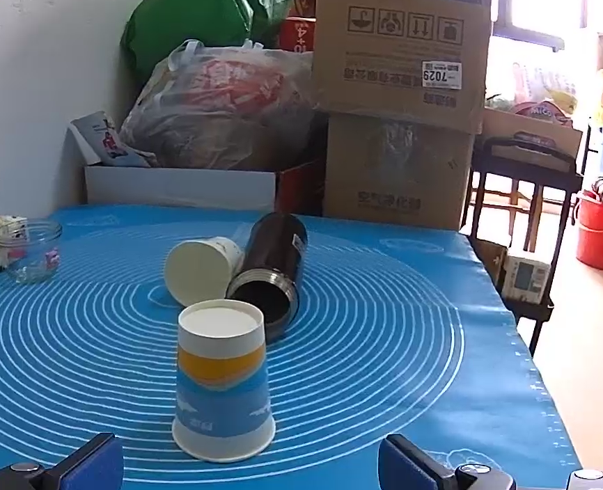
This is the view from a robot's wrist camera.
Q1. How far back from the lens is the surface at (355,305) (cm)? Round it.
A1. about 52 cm

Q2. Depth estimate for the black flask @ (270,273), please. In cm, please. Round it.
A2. about 43 cm

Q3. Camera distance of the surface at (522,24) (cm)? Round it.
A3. about 285 cm

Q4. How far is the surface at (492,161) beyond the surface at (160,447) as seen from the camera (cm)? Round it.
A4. about 54 cm

